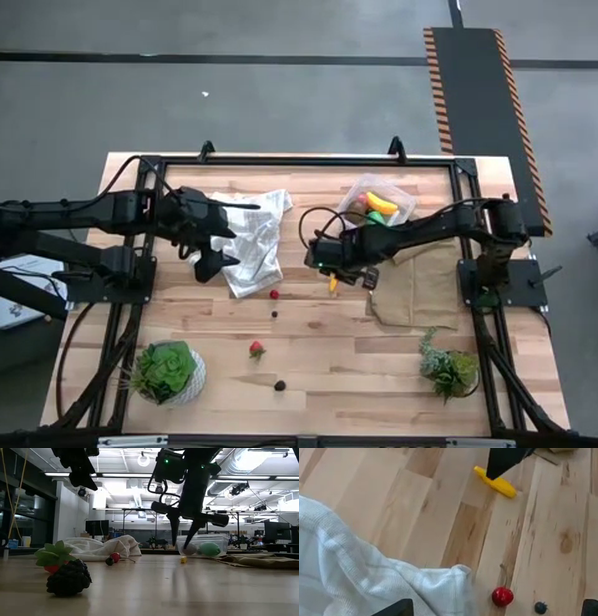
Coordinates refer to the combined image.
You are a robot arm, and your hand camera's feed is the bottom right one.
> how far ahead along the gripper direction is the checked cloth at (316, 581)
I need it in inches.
5.0
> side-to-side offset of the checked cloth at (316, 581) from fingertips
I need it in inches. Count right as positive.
-6.1
